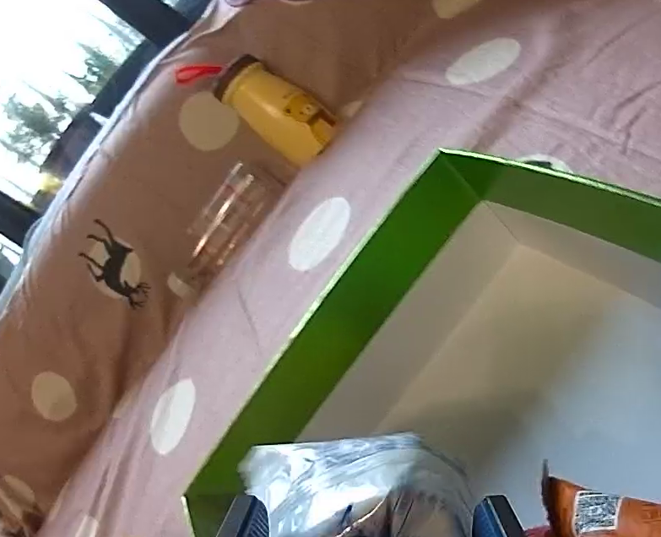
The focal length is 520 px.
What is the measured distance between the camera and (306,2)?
518mm

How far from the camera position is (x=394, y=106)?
45.6 centimetres

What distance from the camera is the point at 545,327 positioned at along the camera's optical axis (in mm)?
214

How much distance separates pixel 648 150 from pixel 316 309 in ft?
0.616

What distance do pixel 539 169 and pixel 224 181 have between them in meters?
0.447

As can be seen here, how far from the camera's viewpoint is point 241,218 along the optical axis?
1.764 ft

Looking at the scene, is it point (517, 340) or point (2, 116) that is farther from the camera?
point (2, 116)

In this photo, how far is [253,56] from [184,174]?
0.152 meters

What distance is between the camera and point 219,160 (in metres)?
0.569

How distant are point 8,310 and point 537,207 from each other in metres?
0.656

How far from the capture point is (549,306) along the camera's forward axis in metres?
0.219

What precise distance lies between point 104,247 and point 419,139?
0.393 metres

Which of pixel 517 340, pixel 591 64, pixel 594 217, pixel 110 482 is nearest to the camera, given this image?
pixel 594 217

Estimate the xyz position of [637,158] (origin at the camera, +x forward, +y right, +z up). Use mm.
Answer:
(232, 155, 64)

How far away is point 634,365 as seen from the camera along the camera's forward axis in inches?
6.79

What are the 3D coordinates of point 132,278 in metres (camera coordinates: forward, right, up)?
(0.592, -0.236, -0.004)

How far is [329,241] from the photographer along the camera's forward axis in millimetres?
399

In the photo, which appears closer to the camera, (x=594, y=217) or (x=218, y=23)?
(x=594, y=217)

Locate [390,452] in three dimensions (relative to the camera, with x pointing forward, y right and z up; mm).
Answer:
(116, 14, -43)

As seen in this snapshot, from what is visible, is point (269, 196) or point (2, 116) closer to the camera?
point (269, 196)

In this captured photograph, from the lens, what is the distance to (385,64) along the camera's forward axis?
544 millimetres

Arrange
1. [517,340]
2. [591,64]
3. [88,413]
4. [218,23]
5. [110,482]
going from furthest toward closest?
[88,413] → [218,23] → [110,482] → [591,64] → [517,340]

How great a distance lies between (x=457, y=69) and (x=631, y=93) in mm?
180
